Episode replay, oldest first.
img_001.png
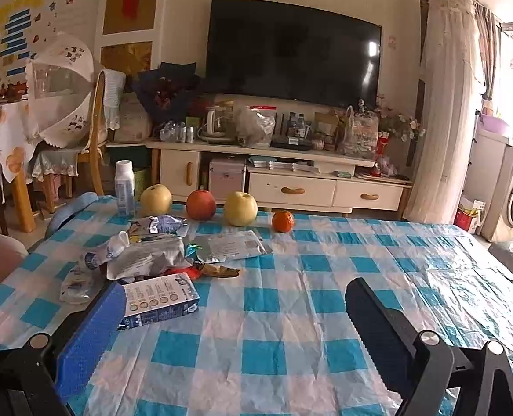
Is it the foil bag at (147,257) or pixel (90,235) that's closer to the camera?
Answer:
Should be the foil bag at (147,257).
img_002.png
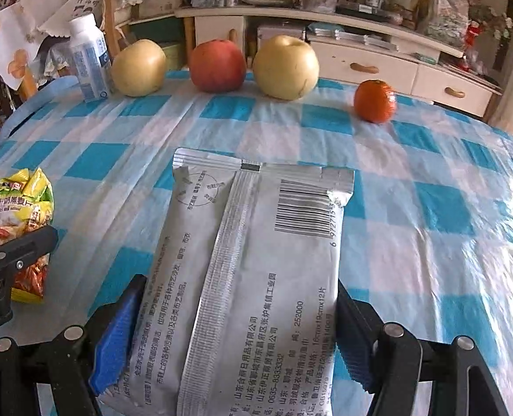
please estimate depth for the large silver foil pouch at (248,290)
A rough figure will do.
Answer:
Depth: 94 mm.
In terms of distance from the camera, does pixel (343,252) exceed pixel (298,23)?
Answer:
no
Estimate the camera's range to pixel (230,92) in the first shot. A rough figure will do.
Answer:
Estimated at 1673 mm.
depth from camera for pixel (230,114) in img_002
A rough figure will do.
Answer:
The camera is 284 mm from pixel (230,114) in img_002.
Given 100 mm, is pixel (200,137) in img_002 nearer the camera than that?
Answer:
no
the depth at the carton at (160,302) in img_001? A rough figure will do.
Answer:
Maybe 328 mm.
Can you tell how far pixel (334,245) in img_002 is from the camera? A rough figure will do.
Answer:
About 107 mm.
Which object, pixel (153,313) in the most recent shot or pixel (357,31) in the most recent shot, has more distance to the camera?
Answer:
Pixel (357,31) in the most recent shot is the farther one.
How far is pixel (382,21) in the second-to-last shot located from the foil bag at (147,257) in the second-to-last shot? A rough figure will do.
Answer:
They're about 2196 mm apart.
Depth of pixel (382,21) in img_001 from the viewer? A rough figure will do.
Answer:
I'd estimate 1524 mm.
